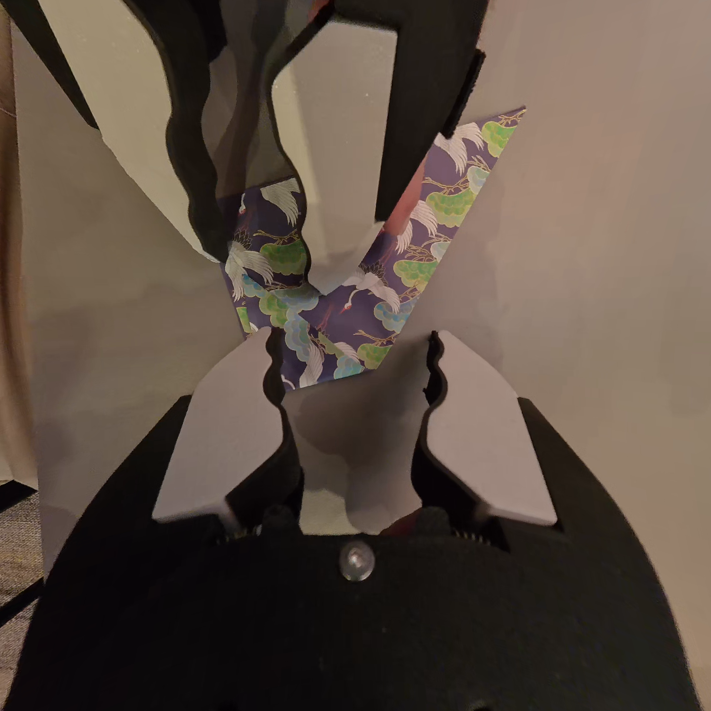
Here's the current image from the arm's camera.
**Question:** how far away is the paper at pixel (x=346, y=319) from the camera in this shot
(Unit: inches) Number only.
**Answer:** 5.7

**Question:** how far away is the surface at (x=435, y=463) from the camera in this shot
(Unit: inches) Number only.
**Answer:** 2.7

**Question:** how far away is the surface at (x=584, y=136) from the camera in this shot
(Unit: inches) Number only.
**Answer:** 5.3

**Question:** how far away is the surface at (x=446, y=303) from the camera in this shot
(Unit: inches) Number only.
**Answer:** 5.7

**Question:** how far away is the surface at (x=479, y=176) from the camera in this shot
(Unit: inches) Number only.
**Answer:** 5.4

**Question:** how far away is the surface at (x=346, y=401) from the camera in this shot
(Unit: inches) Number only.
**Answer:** 5.9

